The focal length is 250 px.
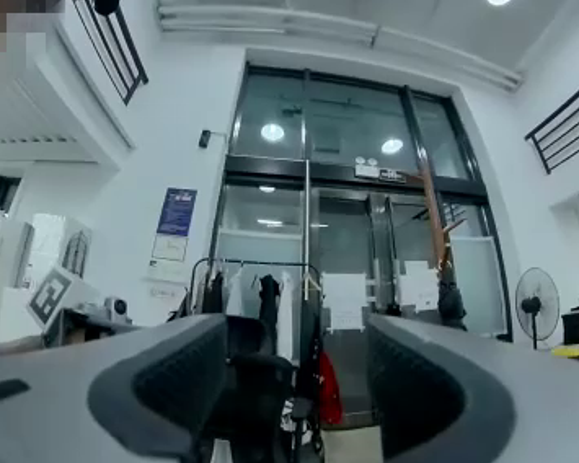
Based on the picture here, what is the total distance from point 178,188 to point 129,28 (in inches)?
77.31

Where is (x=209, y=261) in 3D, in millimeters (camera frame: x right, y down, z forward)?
(-645, 252, 1960)

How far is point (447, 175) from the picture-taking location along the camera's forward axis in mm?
3081

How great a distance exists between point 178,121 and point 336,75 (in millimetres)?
2404

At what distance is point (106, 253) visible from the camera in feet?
6.22

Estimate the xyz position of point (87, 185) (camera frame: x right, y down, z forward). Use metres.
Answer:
(-2.026, -0.407, 2.039)

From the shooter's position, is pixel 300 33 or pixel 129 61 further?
pixel 300 33

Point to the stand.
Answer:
(431, 224)

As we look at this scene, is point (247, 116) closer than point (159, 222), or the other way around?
point (159, 222)

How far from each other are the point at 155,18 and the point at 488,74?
5323 millimetres

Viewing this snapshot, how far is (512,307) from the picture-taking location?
2.35 metres

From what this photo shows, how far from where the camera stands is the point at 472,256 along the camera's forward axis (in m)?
2.63

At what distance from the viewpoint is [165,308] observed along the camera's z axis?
6.041 feet

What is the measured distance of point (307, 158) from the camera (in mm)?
2743

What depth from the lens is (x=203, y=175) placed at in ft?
7.16

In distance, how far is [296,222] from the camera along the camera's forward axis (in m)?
2.53

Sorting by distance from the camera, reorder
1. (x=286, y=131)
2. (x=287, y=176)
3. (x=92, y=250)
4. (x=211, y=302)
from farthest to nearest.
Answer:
1. (x=286, y=131)
2. (x=287, y=176)
3. (x=92, y=250)
4. (x=211, y=302)

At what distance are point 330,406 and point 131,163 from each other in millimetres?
2720
